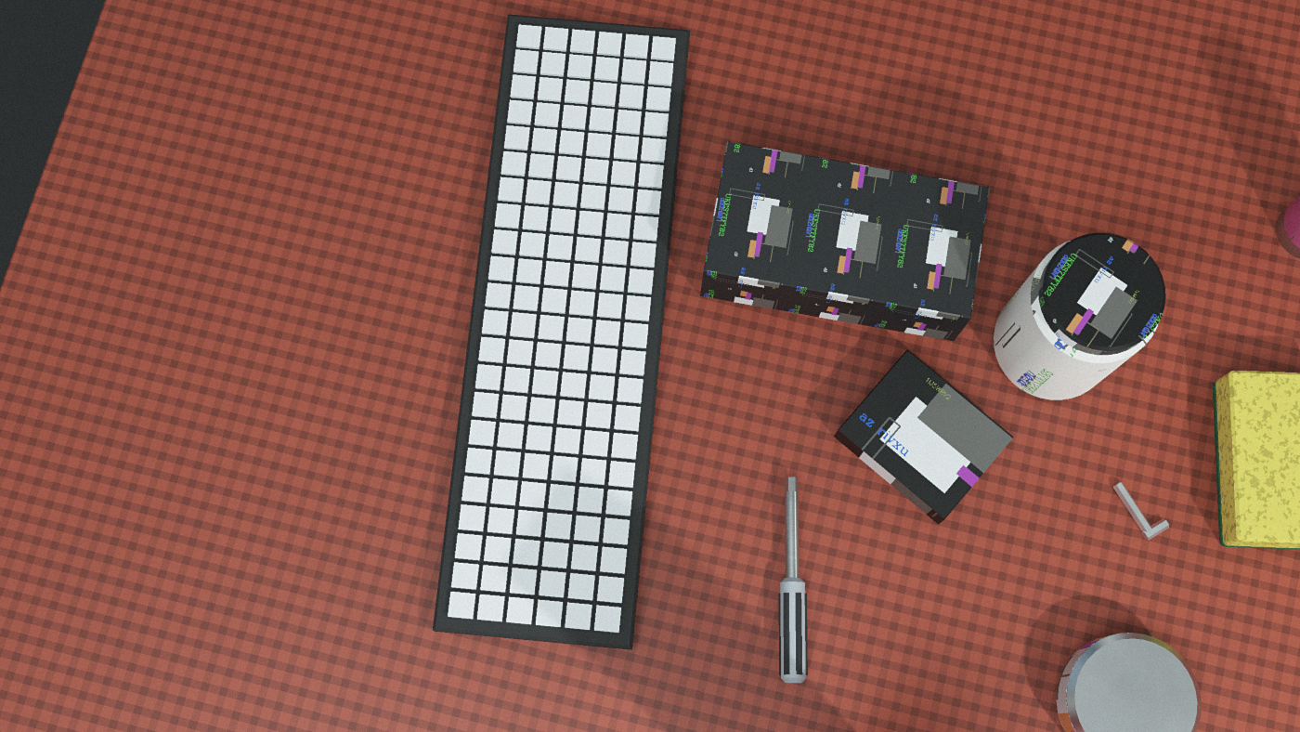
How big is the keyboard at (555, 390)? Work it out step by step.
True size ≈ 43.3 cm
Edges: (532, 640), (590, 21)
Apparent size = √((590 - 532)² + (640 - 21)²) = 622 px
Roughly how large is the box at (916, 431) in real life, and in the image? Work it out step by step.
True size ≈ 9.0 cm
Edges: (870, 392), (976, 481)
Apparent size = √((976 - 870)² + (481 - 392)²) = 138 px
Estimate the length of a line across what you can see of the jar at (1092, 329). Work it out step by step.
True size ≈ 7.7 cm
Edges: (1034, 271), (1124, 361)
Apparent size = √((1124 - 1034)² + (361 - 271)²) = 127 px
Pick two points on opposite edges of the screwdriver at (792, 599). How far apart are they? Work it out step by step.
True size ≈ 13.4 cm
Edges: (791, 476), (793, 683)
Apparent size = √((793 - 791)² + (683 - 476)²) = 207 px
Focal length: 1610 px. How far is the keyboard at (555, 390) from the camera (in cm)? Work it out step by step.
Depth = focal length · true size / apparent size = 1610 · 43.3 / 622 = 112.1 cm
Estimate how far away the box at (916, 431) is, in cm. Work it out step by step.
Depth = focal length · true size / apparent size = 1610 · 9.0 / 138 = 105.0 cm
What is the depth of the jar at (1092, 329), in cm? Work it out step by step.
Depth = focal length · true size / apparent size = 1610 · 7.7 / 127 = 97.6 cm
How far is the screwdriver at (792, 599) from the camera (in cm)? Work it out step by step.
Depth = focal length · true size / apparent size = 1610 · 13.4 / 207 = 104.2 cm
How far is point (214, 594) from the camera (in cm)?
106.2
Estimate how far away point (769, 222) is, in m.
1.06
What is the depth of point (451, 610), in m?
1.04
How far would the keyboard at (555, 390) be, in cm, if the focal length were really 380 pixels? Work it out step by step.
Depth = focal length · true size / apparent size = 380 · 43.3 / 622 = 26.5 cm
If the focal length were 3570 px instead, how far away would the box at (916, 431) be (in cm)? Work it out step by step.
Depth = focal length · true size / apparent size = 3570 · 9.0 / 138 = 232.8 cm
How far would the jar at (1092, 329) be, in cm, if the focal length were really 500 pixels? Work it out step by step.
Depth = focal length · true size / apparent size = 500 · 7.7 / 127 = 30.3 cm
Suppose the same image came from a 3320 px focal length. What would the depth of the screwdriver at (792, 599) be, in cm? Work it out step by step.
Depth = focal length · true size / apparent size = 3320 · 13.4 / 207 = 214.9 cm
